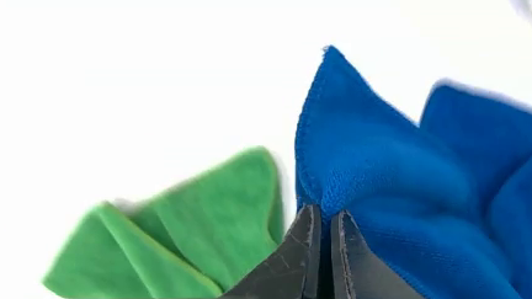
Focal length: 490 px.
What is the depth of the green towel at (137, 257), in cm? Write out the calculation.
Actual size: about 18.5 cm
Opposite edges: (51, 289), (281, 205)
Apparent size = sqrt((281 - 51)^2 + (289 - 205)^2) = 245 px
Distance = focal length * actual size / apparent size = 490 * 18.5 / 245 = 37.0 cm
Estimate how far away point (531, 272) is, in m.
0.373
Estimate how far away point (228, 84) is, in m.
0.404
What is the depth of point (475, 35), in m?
0.411
